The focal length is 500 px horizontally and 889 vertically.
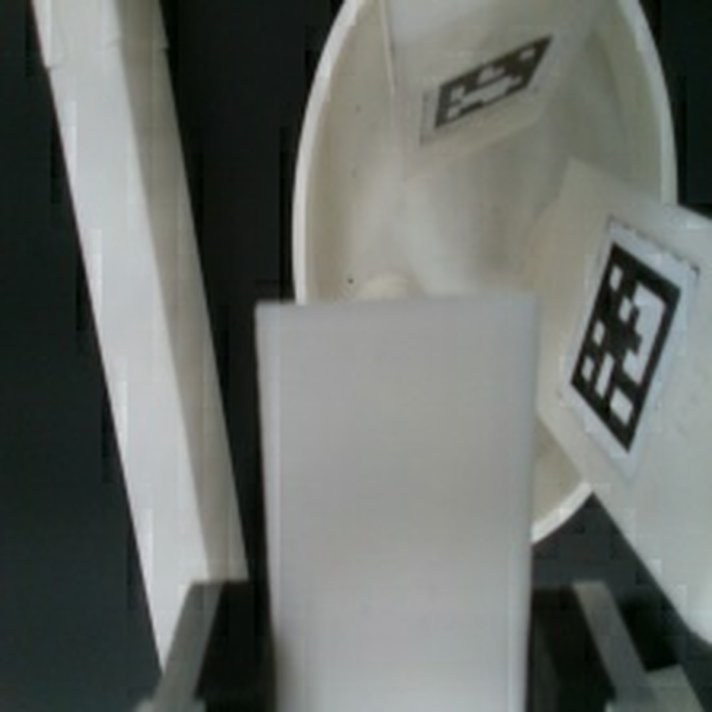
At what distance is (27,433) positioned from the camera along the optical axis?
0.18 m

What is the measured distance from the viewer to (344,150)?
0.532ft

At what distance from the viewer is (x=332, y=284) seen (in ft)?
0.55

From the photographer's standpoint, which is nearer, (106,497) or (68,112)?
(68,112)

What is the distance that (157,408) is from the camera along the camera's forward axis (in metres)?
0.14

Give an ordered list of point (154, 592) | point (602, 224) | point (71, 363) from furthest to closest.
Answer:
point (71, 363) > point (154, 592) > point (602, 224)

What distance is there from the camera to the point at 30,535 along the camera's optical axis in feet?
0.62

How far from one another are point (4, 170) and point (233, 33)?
84 mm

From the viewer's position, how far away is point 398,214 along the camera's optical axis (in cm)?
16.5

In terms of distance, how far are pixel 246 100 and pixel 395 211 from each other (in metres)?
0.05

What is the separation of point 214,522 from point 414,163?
90mm

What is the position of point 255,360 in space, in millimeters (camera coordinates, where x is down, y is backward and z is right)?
(2, -175, -37)

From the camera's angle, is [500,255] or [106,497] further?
[106,497]

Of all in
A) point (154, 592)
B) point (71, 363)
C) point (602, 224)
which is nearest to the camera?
point (602, 224)

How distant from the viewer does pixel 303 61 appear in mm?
159

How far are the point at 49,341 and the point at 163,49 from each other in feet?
0.24

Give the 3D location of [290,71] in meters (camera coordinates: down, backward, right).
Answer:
(-0.050, -0.159, -0.022)

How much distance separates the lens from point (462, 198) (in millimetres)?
162

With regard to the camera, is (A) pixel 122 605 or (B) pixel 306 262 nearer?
(B) pixel 306 262

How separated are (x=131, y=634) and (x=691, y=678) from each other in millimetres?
209

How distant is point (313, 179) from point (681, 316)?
0.10m

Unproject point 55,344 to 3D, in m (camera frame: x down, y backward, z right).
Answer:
(-0.001, -0.178, -0.108)

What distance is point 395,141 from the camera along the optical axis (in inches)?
6.34
